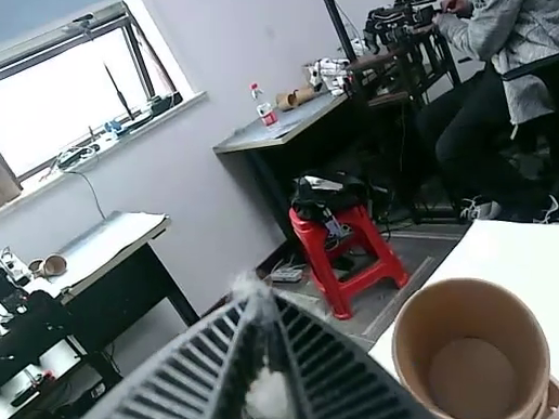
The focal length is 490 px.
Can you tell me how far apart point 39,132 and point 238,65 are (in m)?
0.953

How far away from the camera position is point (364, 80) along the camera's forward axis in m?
2.174

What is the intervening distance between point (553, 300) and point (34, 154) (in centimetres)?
206.1

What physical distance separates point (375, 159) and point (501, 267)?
6.394ft

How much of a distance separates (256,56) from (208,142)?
517 mm

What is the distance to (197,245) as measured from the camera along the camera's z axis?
2338 millimetres

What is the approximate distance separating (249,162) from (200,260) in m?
0.529

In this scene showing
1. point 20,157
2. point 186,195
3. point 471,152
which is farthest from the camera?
point 186,195

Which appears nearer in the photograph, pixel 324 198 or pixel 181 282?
pixel 324 198

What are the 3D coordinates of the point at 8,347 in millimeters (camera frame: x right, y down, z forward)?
(-631, 320, 1155)

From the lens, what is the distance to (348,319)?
1.983 metres

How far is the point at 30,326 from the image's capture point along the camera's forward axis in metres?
1.109

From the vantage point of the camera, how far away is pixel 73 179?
79.34 inches

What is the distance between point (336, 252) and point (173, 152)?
0.876 meters

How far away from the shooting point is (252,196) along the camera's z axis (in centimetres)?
249.2

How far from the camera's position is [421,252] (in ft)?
6.999

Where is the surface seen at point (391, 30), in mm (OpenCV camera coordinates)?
(459, -731, 2000)

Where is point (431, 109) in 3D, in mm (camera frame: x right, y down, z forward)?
(603, -395, 1927)

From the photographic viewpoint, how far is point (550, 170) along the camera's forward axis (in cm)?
196.7

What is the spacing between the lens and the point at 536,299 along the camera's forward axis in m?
0.555

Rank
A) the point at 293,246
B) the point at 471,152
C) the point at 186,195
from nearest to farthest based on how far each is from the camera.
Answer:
the point at 471,152
the point at 186,195
the point at 293,246

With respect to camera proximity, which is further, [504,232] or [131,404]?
[504,232]

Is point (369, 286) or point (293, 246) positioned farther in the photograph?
point (293, 246)
